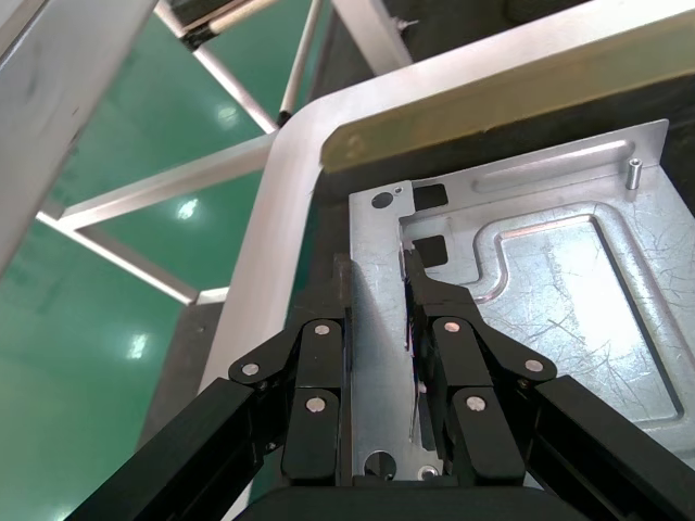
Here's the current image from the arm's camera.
1. From where the camera is, is pixel (7, 218) the more distant one compared to pixel (80, 106)?
No
2. How far back from the lens is pixel (414, 277)? Roughly is fine.
0.15 meters
3. Estimate, in the real 3D scene, the distance from pixel (329, 109) to pixel (588, 378). Roughly is fine.
0.32 meters
